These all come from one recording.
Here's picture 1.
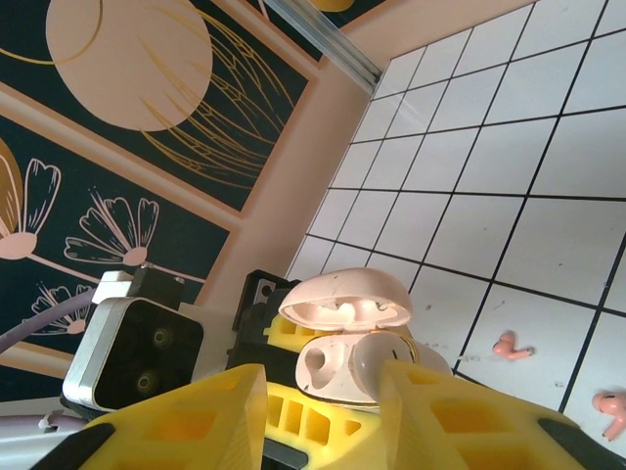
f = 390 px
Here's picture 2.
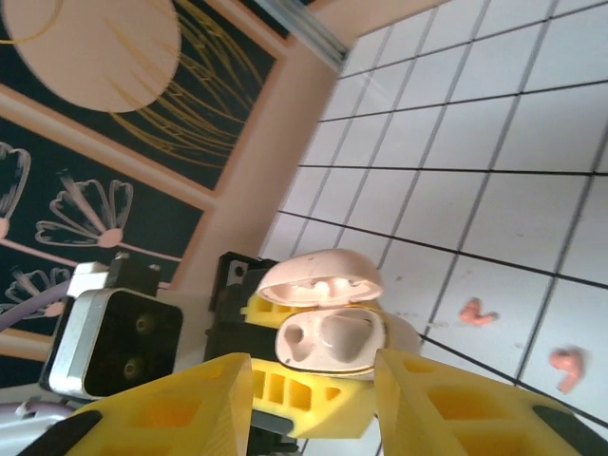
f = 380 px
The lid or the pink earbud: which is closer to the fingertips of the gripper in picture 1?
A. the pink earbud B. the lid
B.
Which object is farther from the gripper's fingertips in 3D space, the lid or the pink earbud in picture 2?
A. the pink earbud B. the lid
A.
